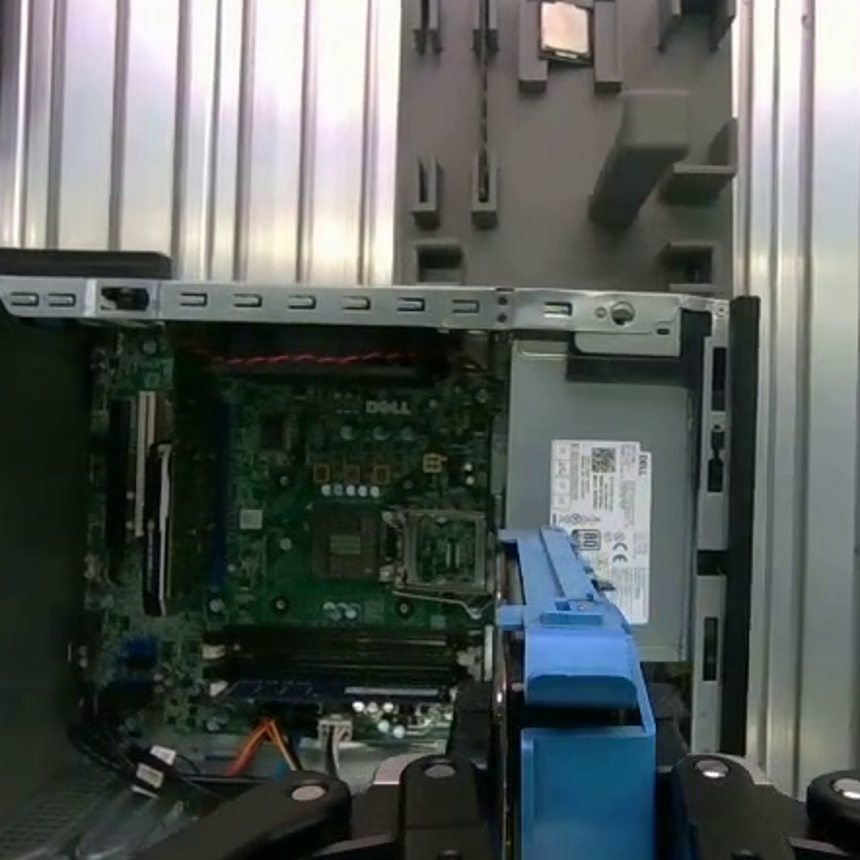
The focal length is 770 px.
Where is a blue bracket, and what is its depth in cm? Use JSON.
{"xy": [586, 777], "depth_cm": 12.3}
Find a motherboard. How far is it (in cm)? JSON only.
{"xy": [292, 547], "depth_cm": 46.7}
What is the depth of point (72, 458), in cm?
44.3
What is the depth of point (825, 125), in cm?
49.0
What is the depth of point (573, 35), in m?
0.474
